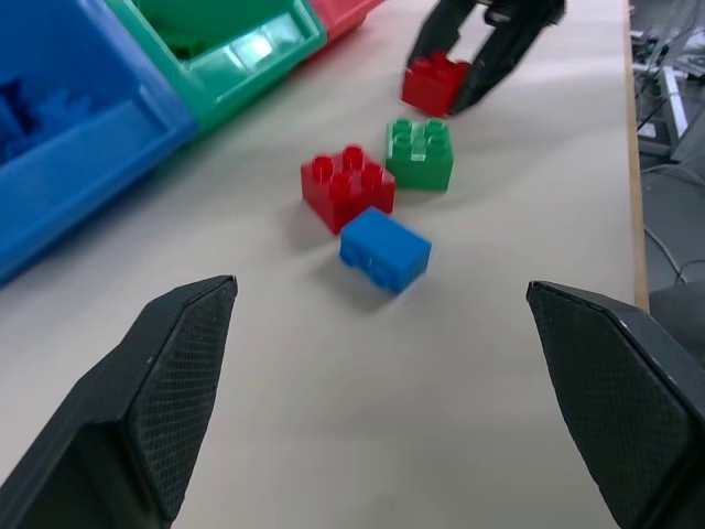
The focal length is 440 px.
Question: So is pixel (161, 301) further from the camera than 5 cm, would you say? Write 1 for yes and 0 for no.
Answer: 1

Question: So is pixel (663, 489) further from the camera than 9.7 cm, would you say? Write 1 for yes and 0 for no.
Answer: 0

Question: So is pixel (66, 190) further from the camera than 9 cm, would you say? Write 1 for yes and 0 for no.
Answer: 1

Question: So is pixel (611, 185) further from the camera than 10 cm, would you say? Write 1 for yes and 0 for no.
Answer: 1

Question: So is pixel (54, 180) further from the camera than 40 cm, would you say? Write 1 for yes and 0 for no.
Answer: 0

Question: So is pixel (684, 508) further from the camera than 11 cm, would you say? Write 1 for yes and 0 for no.
Answer: 0

Question: Camera distance of pixel (26, 272)? Roughly is fine.
Answer: 18 cm.

